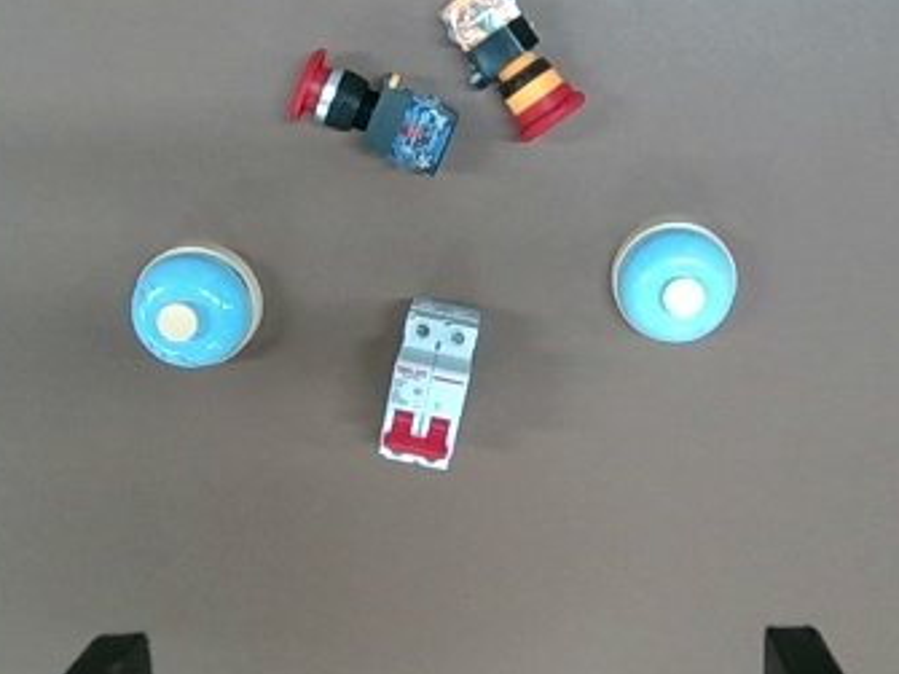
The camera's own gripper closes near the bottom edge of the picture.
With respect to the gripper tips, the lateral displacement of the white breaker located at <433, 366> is 0.031 meters left.
